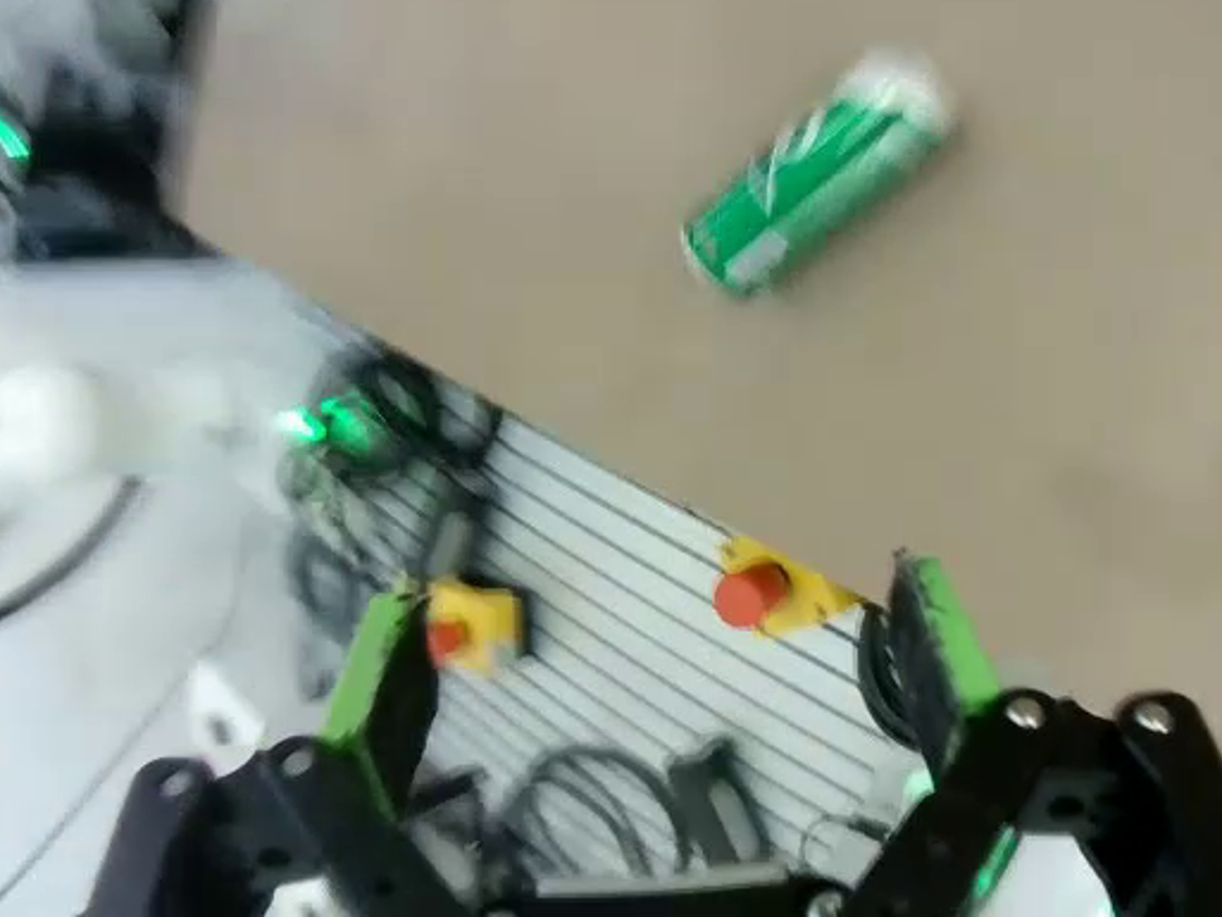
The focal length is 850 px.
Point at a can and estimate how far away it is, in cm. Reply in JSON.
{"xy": [818, 175], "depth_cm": 36.8}
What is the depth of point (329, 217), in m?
0.665
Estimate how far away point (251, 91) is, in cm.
74.4
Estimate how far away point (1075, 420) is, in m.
0.353
